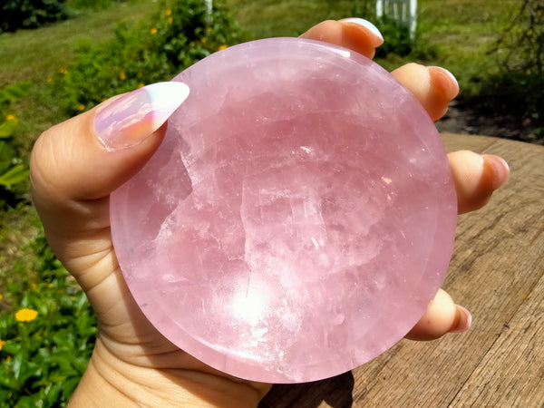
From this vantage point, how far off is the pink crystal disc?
21.7 centimeters.
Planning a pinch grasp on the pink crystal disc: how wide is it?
9.4 centimeters.
